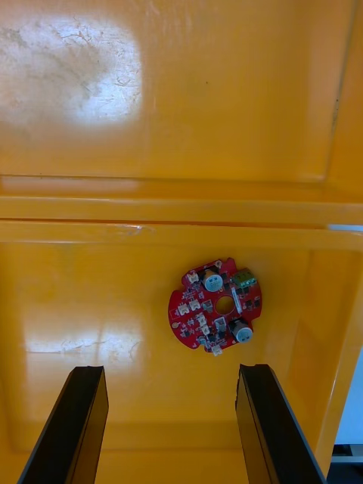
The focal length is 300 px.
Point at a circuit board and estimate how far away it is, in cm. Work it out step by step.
Pixel: (194, 314)
Edge pixels: (171, 327), (259, 287)
Size in the image = sqrt((259 - 171)^2 + (327 - 287)^2) = 97 px
True size: about 9.1 cm
Distance from the camera = focal length * true size / size in the image = 300 * 9.1 / 97 = 28.1 cm
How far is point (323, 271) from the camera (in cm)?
25.8
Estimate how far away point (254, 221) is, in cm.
19.6
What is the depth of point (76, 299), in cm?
27.7
